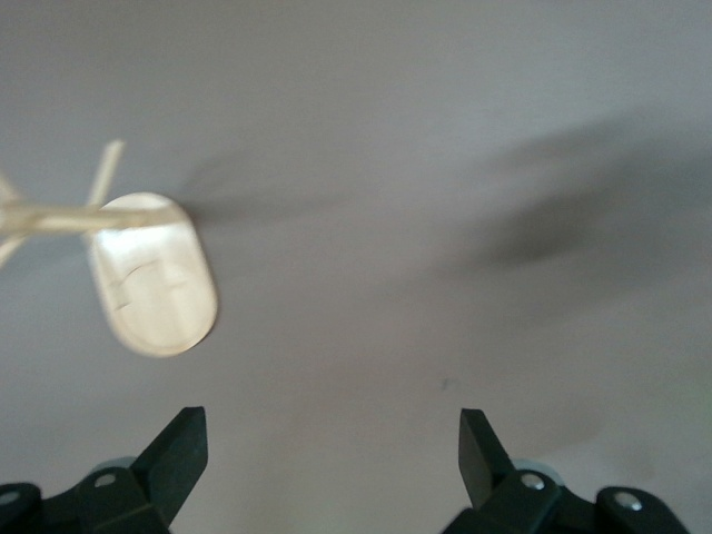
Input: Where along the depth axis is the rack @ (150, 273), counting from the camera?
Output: around 56.9 cm
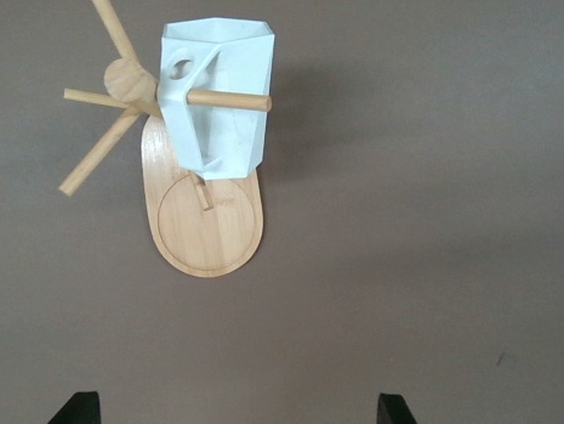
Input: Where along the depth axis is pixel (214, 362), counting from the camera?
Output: around 59.7 cm
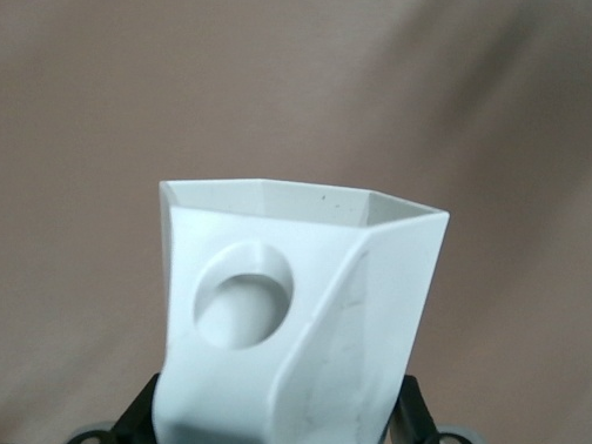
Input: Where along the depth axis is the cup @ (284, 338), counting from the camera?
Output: around 9.5 cm
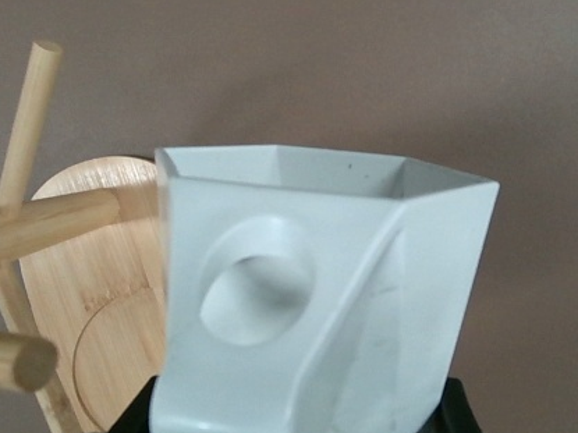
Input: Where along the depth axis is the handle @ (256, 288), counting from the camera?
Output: around 10.5 cm
